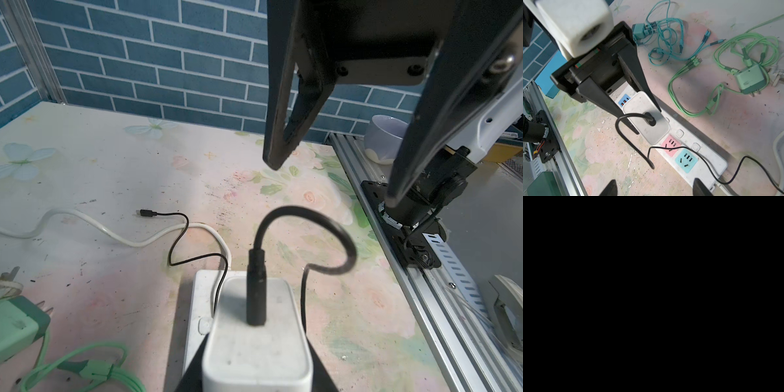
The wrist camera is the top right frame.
Please find the distance between the white plug at (656, 133) and the gripper's fingertips. Roughly is fine.
0.05 meters
Does aligning the hand with the power strip at (702, 165) involve moving right?
yes
Forward gap along the approach axis between gripper tips and the power strip at (702, 165)? Roughly is fine.
0.11 meters
